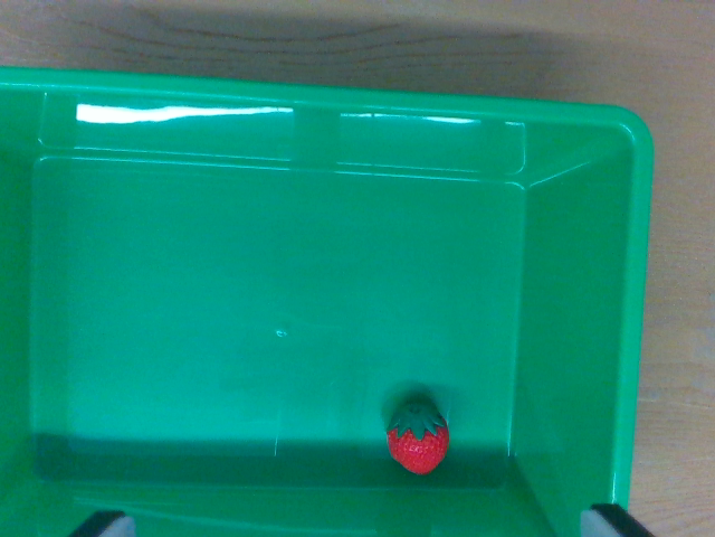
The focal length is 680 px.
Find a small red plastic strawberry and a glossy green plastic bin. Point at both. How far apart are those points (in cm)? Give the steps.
Small red plastic strawberry: pixel (418, 433), depth ≈ 27.5 cm
Glossy green plastic bin: pixel (241, 263), depth ≈ 28.2 cm
Offset across the image ≈ 10.0 cm
Depth offset = 28.2 - 27.5 = 0.7 cm
Total distance = sqrt(offset across the image^2 + depth offset^2) = sqrt(10.0^2 + 0.7^2) = 10.0 cm
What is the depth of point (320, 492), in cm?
29.2
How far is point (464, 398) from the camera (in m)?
0.294
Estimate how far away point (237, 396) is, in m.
0.288
